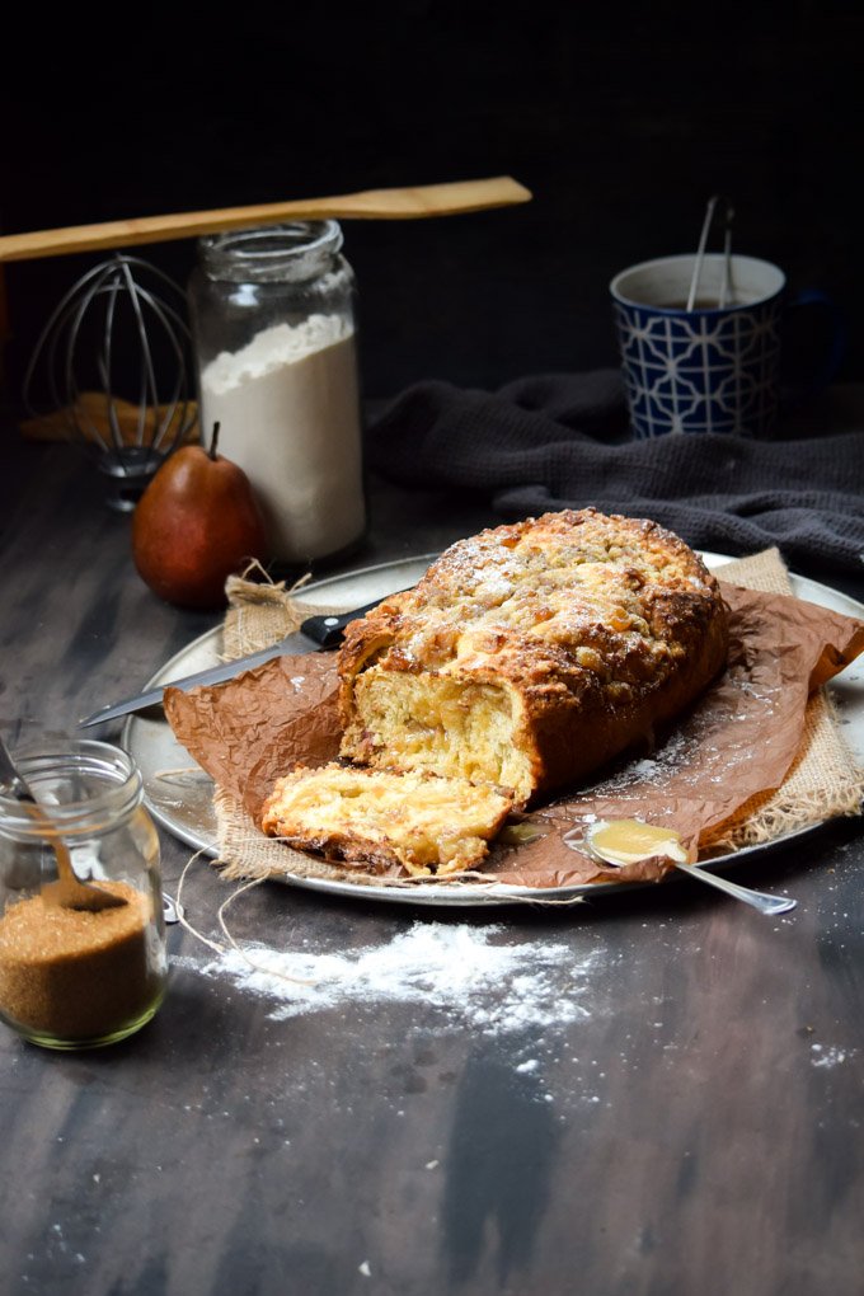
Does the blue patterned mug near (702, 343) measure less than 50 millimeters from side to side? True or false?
False.

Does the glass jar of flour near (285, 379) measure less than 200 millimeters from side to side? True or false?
True.

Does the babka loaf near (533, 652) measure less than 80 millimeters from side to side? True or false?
False.

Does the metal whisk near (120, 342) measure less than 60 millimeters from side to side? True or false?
False.

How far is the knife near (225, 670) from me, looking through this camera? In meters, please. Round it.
Around 1.17 meters.

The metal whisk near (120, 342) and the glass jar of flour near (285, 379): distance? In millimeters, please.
Around 317 millimeters.

